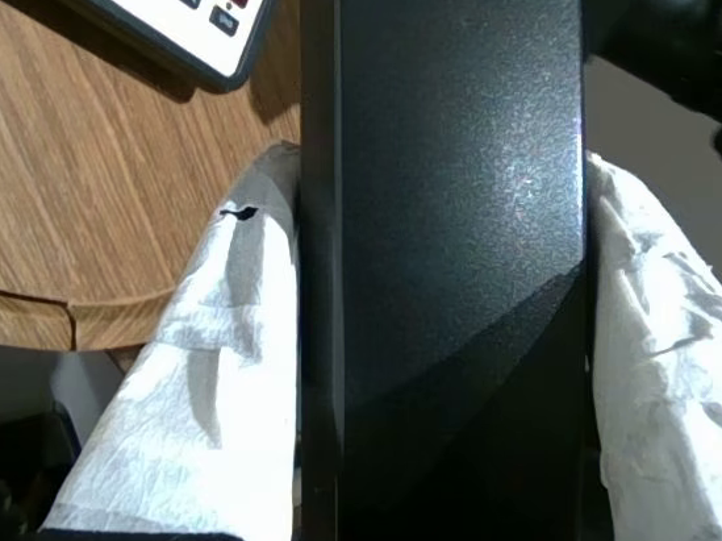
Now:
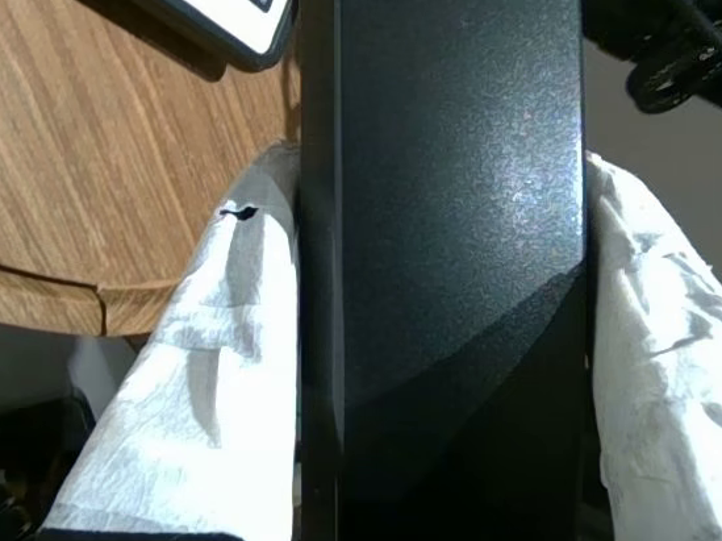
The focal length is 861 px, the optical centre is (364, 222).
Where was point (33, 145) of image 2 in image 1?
[4, 166]
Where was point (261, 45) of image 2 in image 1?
[227, 68]
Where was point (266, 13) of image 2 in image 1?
[232, 37]
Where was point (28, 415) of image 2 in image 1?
[9, 430]
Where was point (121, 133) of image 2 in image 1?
[91, 154]
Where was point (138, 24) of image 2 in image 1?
[108, 48]
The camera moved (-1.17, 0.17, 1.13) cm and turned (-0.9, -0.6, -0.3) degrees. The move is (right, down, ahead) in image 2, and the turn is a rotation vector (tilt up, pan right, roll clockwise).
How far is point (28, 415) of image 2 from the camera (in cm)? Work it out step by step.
In image 1: (9, 430)
Lens distortion: small
Without the rotation = (9, 430) rotated by (0.9, 0.6, 0.3) degrees = (20, 413)
Parallax in x = 20 − 28 = -8 px, too small to triangulate
Depth by eye ≈ 76.9 cm
